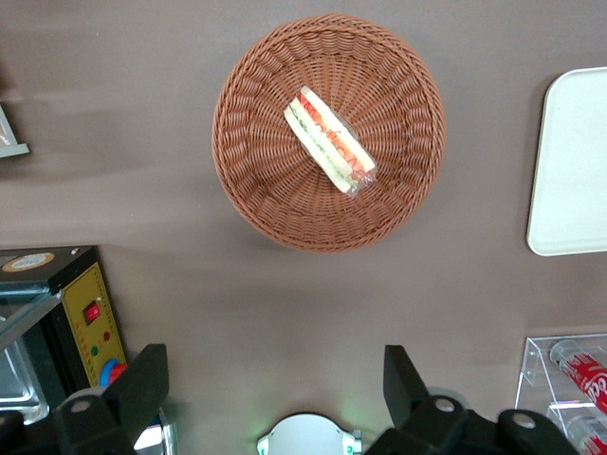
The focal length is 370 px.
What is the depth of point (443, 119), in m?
0.45
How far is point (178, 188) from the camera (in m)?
0.54
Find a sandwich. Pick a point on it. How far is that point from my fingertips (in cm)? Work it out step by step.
Where the fingertips would meet: at (278, 350), depth ≈ 16.3 cm
Sandwich: at (330, 139), depth ≈ 42.3 cm
Ahead = object depth - fingertip depth = 42.3 - 16.3 = 26.0 cm
Right of the fingertips ≈ 4.0 cm
Down from the fingertips ≈ -15.9 cm
Distance = √(ahead² + right² + down²) = √(26.0² + 4.0² + (-15.9)²) = 30.7 cm
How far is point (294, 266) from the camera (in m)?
0.58
